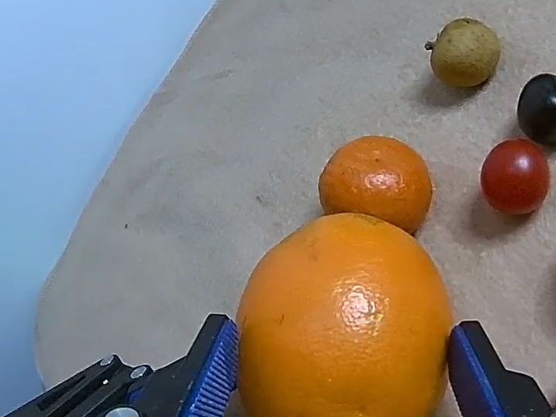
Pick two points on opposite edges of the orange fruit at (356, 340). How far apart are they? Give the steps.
Real size ≈ 5.8 cm
Edges: (239, 303), (444, 369)
Size in the image = √((444 − 239)² + (369 − 303)²) = 215 px
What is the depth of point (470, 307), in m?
0.151
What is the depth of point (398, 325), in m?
0.112
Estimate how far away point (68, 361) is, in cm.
27.0
